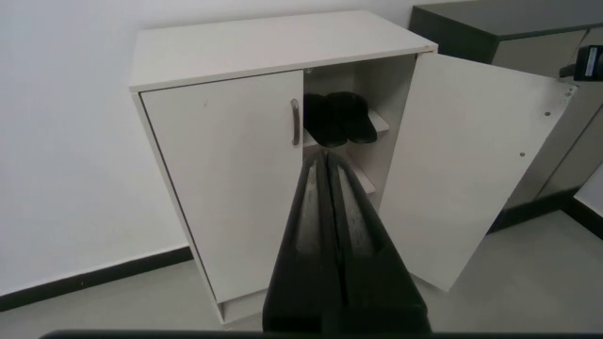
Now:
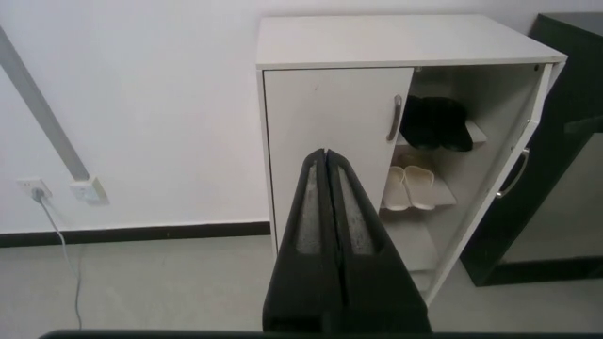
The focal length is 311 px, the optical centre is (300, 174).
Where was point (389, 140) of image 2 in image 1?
[295, 144]
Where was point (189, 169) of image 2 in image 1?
[93, 205]
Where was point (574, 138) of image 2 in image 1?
hidden
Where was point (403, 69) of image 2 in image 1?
[293, 72]
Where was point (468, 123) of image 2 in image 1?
[371, 114]
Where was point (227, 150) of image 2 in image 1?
[133, 177]
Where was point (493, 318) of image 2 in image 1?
[426, 288]
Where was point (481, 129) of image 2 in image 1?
[383, 118]
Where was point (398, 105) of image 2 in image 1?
[295, 109]
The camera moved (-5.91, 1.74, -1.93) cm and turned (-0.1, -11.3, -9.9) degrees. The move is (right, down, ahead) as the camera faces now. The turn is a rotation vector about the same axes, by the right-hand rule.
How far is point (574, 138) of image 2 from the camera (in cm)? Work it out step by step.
Match in image 1: hidden, so can't triangulate
Depth by eye ≈ 69.2 cm
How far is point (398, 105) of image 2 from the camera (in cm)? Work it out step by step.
Match in image 1: (295, 109)
Lens distortion: small
With the camera's turn undone = (295, 109) rotated by (0.1, 11.3, 9.9) degrees = (368, 113)
Disparity in x = 368 − 398 = -30 px
Pixels from centre = 368 − 300 = 68 px
Depth = (focal length × move right − pixels from centre × move ahead) / disparity = (311 × (-5.91) − 68 × (-1.93)) / (-30) = (-1838.01 − (-131.24)) / (-30) = -1706.77 / (-30) = 56.9 cm
